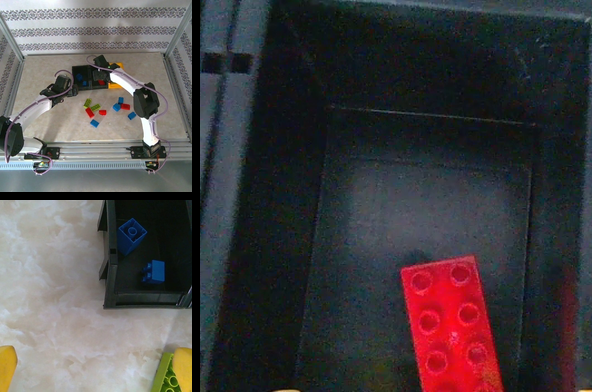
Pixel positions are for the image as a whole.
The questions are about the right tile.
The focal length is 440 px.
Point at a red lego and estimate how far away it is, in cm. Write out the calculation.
Location: (454, 338)
Edge pixels: (412, 348), (491, 332)
Span in pixels = sqrt((491 - 412)**2 + (348 - 332)**2) = 81 px
True span ~ 3.2 cm
Depth = focal length * true span / span in pixels = 440 * 3.2 / 81 = 17.4 cm
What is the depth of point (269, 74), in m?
0.14
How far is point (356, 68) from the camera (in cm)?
17.5
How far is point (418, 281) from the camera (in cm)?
17.8
